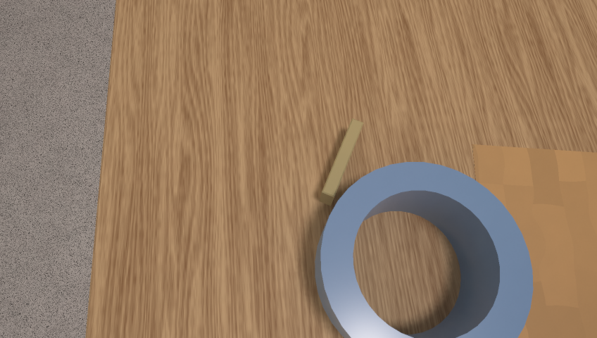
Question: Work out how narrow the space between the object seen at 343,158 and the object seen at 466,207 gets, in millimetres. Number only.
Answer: 5

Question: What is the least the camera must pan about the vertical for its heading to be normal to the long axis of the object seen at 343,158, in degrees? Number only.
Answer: 67

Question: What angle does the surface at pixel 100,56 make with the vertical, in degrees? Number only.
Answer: 90

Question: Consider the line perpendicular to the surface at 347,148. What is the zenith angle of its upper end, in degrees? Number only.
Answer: 1

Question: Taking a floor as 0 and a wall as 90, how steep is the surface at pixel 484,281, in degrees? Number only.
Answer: 90

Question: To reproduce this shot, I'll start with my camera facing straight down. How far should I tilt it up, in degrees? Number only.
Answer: 20

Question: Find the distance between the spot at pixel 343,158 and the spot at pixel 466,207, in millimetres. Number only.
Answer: 77

